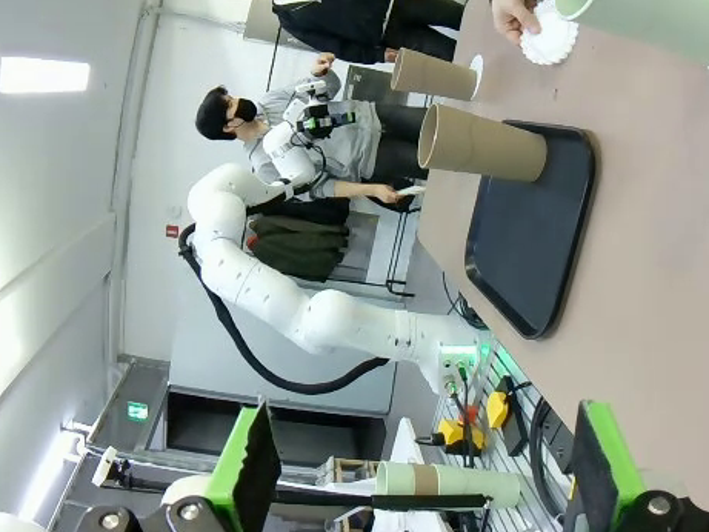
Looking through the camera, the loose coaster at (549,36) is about 28.5in away.
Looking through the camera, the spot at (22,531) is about 14.0in away.
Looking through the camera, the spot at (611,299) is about 20.3in away.
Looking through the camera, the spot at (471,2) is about 45.2in away.
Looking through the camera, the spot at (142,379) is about 191.2in away.
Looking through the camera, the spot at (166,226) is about 178.9in away.
